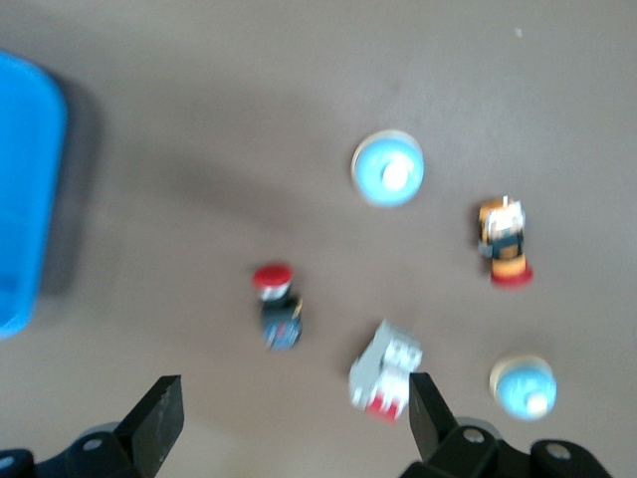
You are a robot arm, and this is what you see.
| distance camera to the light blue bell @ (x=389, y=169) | 31.3 centimeters |
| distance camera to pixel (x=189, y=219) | 36.5 centimeters |
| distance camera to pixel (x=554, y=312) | 39.9 centimeters |
